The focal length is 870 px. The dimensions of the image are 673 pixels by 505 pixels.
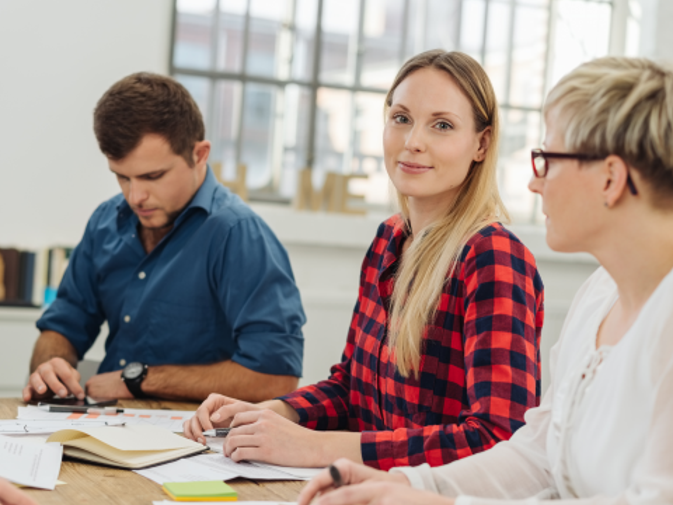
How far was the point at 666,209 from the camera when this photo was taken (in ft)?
3.38

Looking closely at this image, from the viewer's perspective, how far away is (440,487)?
1121 mm

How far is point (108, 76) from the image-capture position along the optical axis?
420 cm

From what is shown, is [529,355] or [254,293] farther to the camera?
[254,293]

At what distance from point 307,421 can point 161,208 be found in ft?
2.37

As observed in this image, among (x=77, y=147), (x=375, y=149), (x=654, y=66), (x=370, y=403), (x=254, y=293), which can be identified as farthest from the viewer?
(x=375, y=149)

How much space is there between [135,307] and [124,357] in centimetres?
13

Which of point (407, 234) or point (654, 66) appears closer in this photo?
point (654, 66)

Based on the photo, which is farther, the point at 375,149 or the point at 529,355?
the point at 375,149

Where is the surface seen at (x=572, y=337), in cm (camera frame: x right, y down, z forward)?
(34, 12, 124)

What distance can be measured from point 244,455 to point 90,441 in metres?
0.24

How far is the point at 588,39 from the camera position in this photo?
528 cm

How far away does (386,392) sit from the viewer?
1582 millimetres

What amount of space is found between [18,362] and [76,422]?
8.00 ft

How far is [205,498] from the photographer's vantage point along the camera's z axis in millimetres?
1118

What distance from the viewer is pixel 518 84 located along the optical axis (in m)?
5.18

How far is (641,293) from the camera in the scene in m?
1.06

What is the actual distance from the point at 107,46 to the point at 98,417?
2.93m

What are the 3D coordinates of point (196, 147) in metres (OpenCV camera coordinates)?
(-0.34, -0.26, 2.16)

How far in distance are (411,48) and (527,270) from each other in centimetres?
376

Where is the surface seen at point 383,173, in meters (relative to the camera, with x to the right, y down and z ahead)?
(0.27, -0.45, 4.95)

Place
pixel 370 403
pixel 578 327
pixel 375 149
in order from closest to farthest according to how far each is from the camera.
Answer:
pixel 578 327 → pixel 370 403 → pixel 375 149

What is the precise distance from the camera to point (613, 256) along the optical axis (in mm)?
1059
